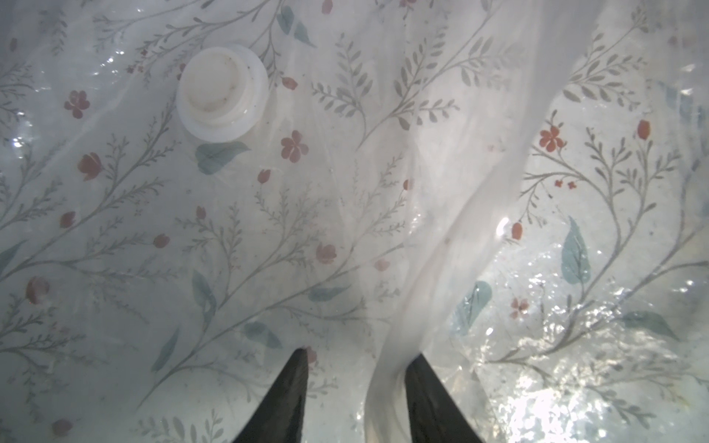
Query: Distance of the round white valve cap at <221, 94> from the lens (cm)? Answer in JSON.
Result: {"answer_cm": 14.5}
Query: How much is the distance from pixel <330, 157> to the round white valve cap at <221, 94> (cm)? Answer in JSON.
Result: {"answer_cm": 7.3}
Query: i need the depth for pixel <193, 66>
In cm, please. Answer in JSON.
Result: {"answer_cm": 14.2}
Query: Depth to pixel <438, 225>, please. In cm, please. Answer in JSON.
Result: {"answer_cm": 13.5}
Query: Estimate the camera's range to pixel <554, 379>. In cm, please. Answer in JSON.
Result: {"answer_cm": 12.5}
